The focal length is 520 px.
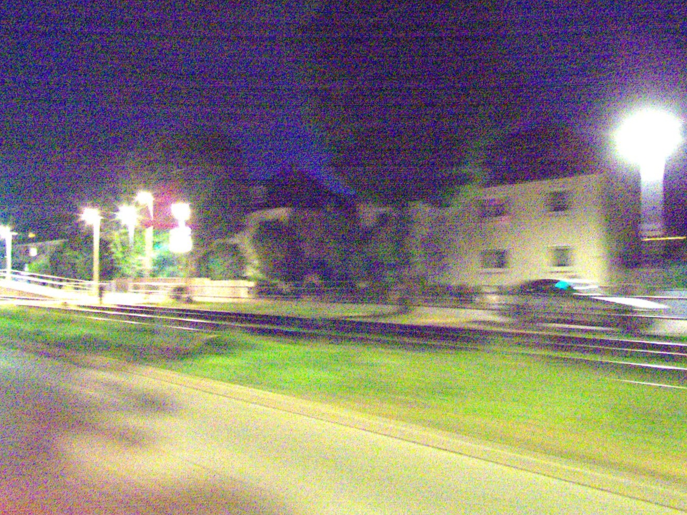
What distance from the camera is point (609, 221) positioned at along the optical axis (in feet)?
91.2

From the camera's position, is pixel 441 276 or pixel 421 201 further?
pixel 441 276

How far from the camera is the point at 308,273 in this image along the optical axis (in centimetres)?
3468

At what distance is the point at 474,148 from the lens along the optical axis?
55.6 feet

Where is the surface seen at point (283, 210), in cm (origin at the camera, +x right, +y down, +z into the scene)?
(-472, -357, 4053)

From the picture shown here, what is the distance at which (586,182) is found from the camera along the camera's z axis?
26.8 meters

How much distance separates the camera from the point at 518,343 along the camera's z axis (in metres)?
10.8

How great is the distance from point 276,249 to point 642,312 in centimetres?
2379

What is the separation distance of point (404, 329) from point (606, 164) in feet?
56.5

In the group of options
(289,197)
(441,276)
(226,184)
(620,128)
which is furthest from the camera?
(289,197)

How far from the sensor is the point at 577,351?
9640mm

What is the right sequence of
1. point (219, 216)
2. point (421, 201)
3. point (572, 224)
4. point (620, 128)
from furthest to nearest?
point (219, 216), point (572, 224), point (421, 201), point (620, 128)

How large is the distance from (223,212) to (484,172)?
27.5 meters

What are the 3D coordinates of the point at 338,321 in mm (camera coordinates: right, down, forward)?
(-141, 1927, 16008)

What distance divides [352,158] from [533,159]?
46.9 feet

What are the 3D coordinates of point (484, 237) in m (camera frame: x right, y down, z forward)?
(8.16, -1.16, 30.27)

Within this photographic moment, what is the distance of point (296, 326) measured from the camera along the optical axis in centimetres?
1516

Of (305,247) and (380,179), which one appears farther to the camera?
(305,247)

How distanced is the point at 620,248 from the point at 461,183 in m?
17.4

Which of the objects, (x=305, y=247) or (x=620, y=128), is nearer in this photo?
(x=620, y=128)

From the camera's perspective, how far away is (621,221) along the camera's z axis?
100 feet

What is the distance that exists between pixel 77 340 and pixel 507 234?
80.3ft

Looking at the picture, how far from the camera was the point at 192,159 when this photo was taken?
3428 cm
